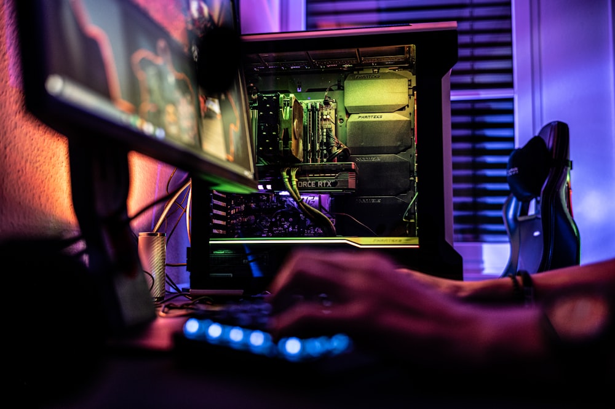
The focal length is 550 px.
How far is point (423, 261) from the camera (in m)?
1.351
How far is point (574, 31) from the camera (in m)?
3.087
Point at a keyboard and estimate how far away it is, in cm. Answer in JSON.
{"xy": [256, 344], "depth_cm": 61.4}
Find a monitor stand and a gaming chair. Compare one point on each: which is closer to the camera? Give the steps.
Monitor stand: at (109, 232), depth: about 77.0 cm
Gaming chair: at (541, 204), depth: about 213.1 cm
Depths: 77.0 < 213.1
Closer: monitor stand
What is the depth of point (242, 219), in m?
1.638
